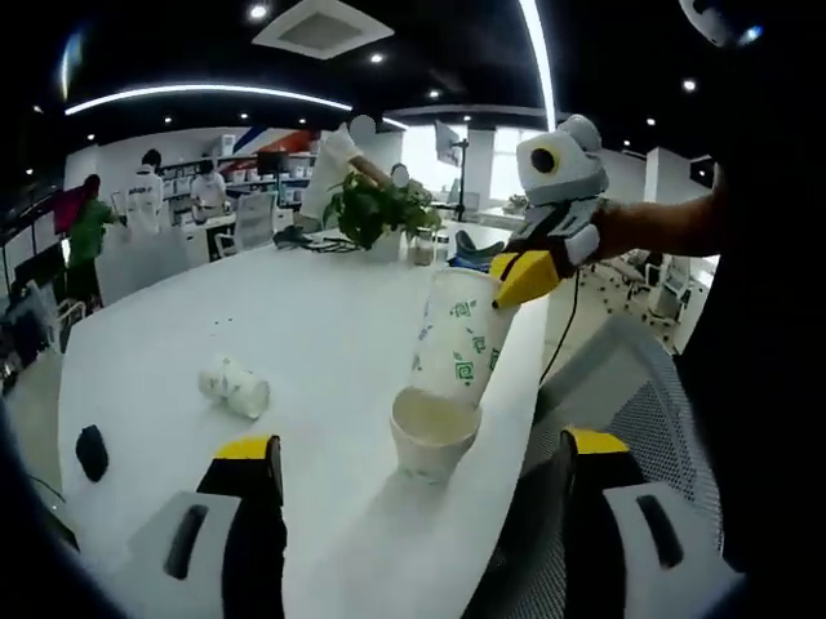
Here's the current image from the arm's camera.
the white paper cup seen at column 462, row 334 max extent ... 83 mm
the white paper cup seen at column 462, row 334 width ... 55 mm
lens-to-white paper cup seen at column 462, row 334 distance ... 170 mm
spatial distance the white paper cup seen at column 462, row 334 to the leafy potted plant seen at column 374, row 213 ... 724 mm
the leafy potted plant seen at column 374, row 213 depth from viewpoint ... 803 mm
